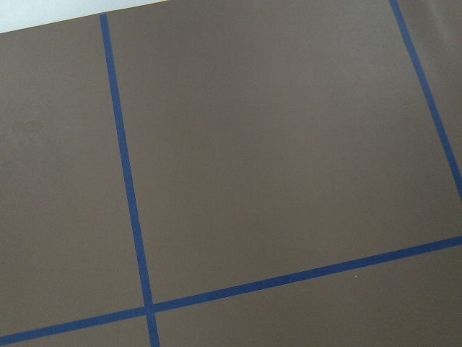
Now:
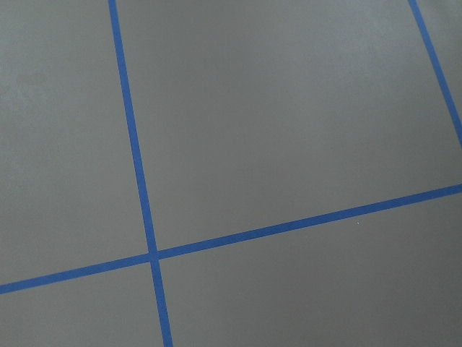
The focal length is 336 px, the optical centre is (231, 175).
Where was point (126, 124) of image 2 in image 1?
[122, 173]
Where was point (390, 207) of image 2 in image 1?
[388, 259]
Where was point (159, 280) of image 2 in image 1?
[155, 335]
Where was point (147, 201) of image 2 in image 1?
[143, 253]
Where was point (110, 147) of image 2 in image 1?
[106, 197]
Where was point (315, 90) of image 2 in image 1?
[312, 138]
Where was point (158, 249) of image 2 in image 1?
[154, 301]
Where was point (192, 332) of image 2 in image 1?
out of view
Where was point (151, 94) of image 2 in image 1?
[148, 142]
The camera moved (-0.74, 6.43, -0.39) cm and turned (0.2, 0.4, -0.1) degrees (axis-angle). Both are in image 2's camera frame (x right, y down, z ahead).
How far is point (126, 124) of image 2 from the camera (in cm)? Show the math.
Match in image 1: (122, 173)
Lens distortion: small
With the camera's turn undone = (122, 173) rotated by (-0.2, -0.4, 0.1) degrees = (119, 174)
Disparity in y = 174 − 124 = 50 px
Pixels from centre = 174 − 175 = -1 px
Depth = (focal length × move down − pixels from centre × move ahead) / disparity = (336 × 6.43 − (-1) × (-0.39)) / 50 = (2160.48 − 0.39) / 50 = 2160.09 / 50 = 43.2 cm
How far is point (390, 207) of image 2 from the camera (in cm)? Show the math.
Match in image 1: (388, 259)
Lens distortion: small
With the camera's turn undone = (388, 259) rotated by (-0.2, -0.4, 0.1) degrees = (385, 260)
Disparity in y = 260 − 207 = 53 px
Pixels from centre = 260 − 175 = 85 px
Depth = (focal length × move down − pixels from centre × move ahead) / disparity = (336 × 6.43 − 85 × (-0.39)) / 53 = (2160.48 − (-33.15)) / 53 = 2193.63 / 53 = 41.4 cm
